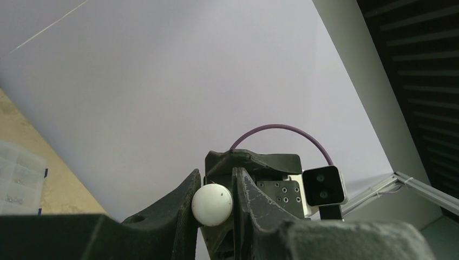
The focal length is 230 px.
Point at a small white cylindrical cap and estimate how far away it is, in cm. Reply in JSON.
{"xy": [212, 197], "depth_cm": 10.6}
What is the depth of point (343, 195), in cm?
24.8
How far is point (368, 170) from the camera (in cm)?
83.7
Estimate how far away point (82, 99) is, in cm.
73.2
